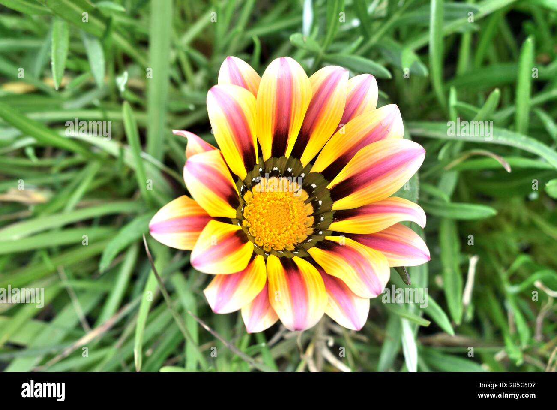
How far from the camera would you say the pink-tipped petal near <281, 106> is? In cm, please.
Around 17.0 cm.
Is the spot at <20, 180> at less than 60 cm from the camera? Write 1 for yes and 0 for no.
1
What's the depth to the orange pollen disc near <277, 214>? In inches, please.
It's 7.6 in away.
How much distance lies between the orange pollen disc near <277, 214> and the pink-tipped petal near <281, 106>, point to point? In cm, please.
Estimated: 3.6 cm.
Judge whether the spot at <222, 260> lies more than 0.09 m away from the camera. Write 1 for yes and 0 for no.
1
